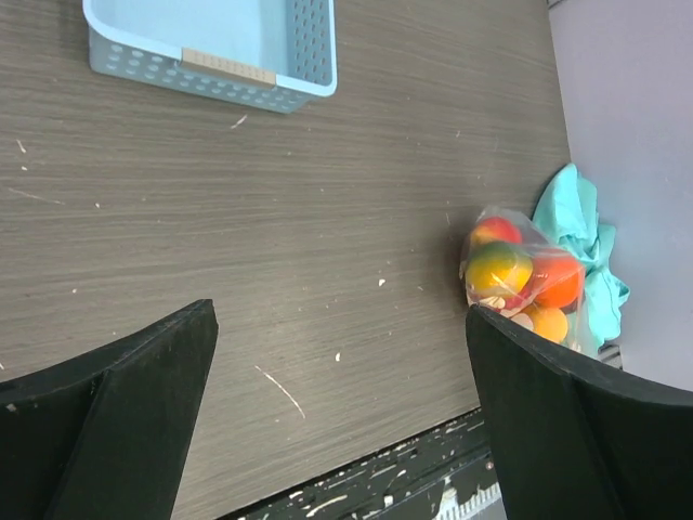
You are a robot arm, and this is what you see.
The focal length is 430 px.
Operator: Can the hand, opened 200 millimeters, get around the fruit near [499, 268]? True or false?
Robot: True
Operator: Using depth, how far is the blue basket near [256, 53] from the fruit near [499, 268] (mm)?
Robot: 356 millimeters
